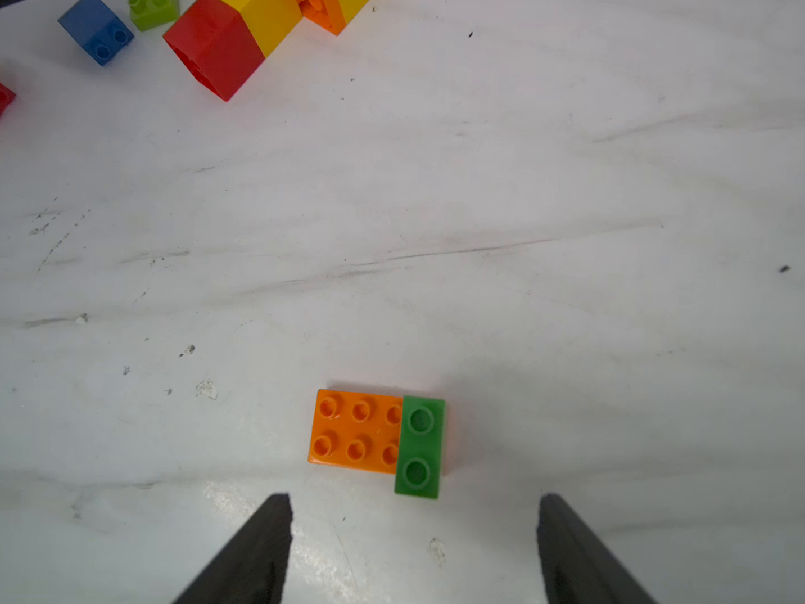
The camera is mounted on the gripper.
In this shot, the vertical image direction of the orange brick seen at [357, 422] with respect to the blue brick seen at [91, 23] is down.
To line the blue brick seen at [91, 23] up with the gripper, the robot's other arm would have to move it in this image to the right.
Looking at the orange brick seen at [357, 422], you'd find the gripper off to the right in this shot.
